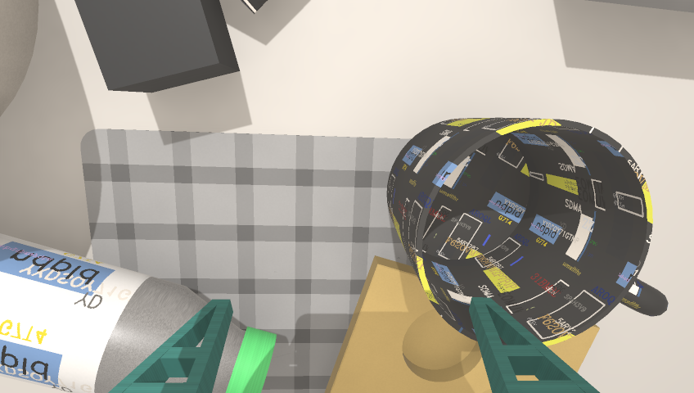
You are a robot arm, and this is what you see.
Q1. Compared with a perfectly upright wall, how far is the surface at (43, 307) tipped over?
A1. 48°

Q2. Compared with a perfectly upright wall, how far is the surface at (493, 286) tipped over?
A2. 2°

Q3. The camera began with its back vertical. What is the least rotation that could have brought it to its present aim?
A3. 76°

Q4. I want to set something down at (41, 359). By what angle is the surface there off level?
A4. 2°

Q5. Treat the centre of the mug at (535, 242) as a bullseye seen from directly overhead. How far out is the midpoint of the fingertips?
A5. 0.056 meters

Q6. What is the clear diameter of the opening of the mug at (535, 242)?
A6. 0.067 meters

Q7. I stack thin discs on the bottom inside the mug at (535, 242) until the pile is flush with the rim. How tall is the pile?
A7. 0.063 meters

